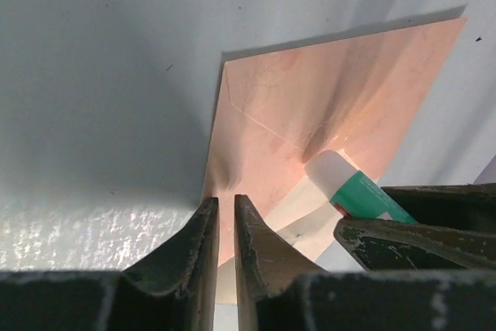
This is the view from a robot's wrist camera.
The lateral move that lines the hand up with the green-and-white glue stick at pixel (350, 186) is 5cm right.
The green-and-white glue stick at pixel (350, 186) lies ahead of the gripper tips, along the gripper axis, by 1cm.
